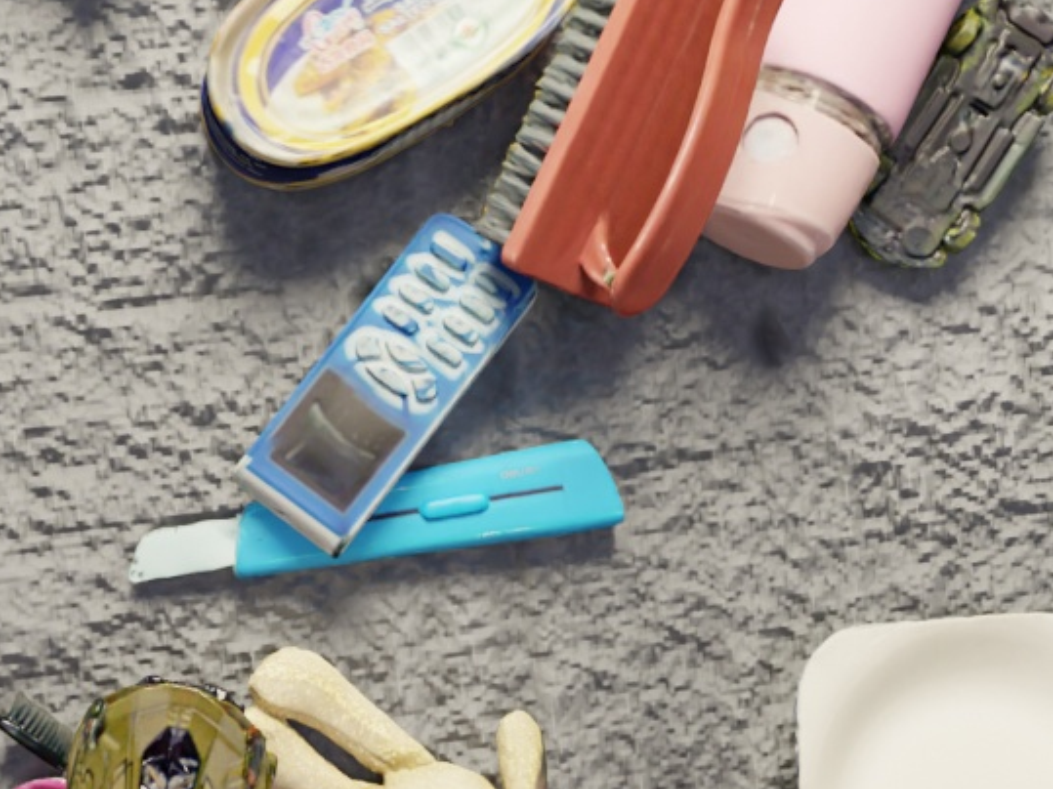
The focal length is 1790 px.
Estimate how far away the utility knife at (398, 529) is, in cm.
65.3
